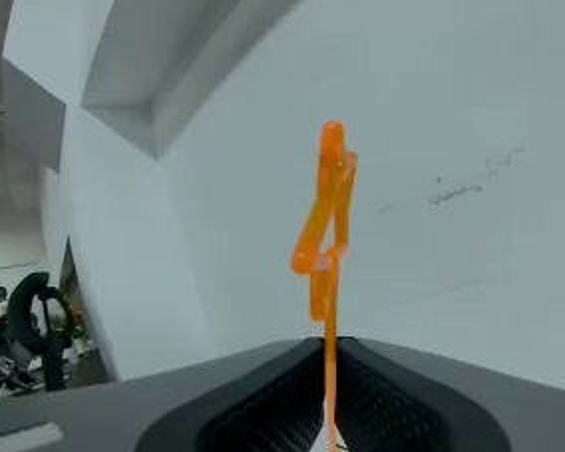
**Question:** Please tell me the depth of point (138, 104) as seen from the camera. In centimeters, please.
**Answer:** About 66.9cm.

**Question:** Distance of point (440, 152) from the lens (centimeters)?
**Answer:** About 23.6cm.

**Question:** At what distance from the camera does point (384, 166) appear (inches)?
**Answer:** About 11.0in.

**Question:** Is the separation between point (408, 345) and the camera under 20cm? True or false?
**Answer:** False.

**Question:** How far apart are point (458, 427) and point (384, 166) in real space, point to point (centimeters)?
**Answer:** About 26.0cm.

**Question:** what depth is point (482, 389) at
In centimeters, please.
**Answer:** About 6.0cm.

